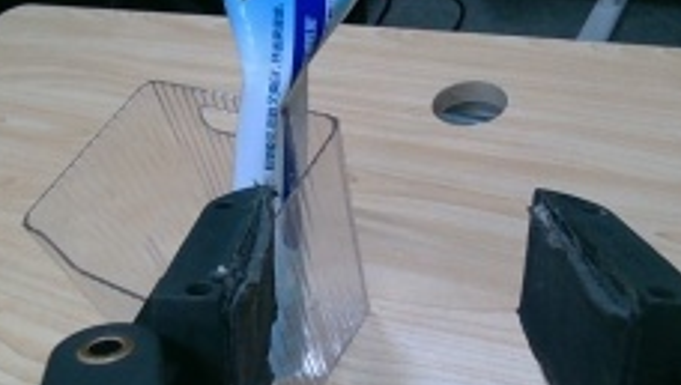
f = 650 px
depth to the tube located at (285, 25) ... 21.2 cm
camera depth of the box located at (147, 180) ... 31.6 cm
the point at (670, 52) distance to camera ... 43.3 cm
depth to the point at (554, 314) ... 9.2 cm
